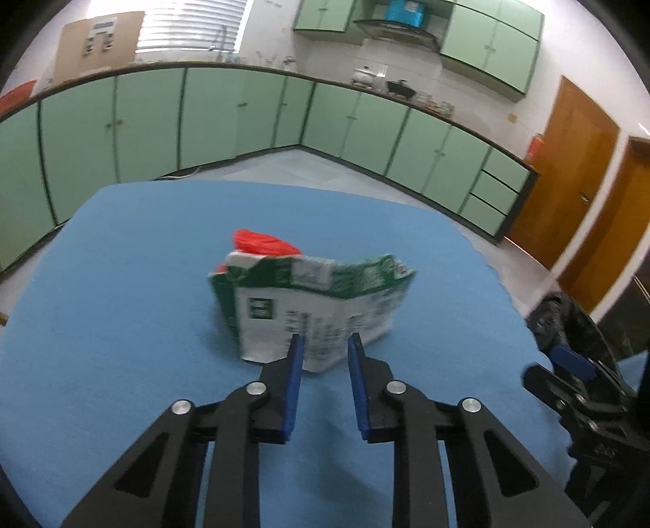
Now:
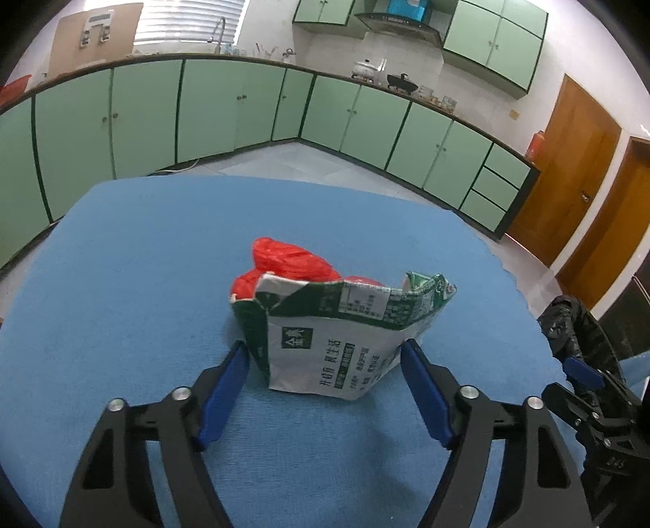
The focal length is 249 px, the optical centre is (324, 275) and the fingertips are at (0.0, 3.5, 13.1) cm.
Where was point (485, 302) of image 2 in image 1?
[466, 295]
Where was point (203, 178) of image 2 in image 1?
[203, 183]
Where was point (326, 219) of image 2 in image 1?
[318, 220]
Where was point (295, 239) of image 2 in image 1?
[278, 234]
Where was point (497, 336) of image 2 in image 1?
[476, 328]
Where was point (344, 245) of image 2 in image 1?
[333, 242]
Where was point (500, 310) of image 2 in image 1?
[481, 303]
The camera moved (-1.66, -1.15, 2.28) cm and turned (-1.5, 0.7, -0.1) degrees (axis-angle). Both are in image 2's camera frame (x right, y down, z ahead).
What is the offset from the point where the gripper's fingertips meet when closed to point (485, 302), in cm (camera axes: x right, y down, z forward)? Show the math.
Same point in image 1: (466, 295)
Lens distortion: too large to triangulate
Depth by eye ≈ 22.8 cm
Right of the camera ≈ 17.4 cm
Down from the camera ≈ 2.9 cm
Offset = (right, down, depth) - fingertips = (17.4, 2.9, 22.8) - (0.0, 3.5, 13.1) = (17.4, -0.6, 9.7) cm
Between the fingers? no
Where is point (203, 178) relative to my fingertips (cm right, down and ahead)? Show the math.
Same point in image 1: (203, 183)
Lens distortion: too large to triangulate
Depth by eye ≈ 26.4 cm
Right of the camera ≈ -15.0 cm
Down from the camera ≈ -12.0 cm
Offset = (right, down, depth) - fingertips = (-15.0, -12.0, 26.4) - (0.0, 3.5, 13.1) = (-15.0, -15.5, 13.3) cm
Between the fingers? no
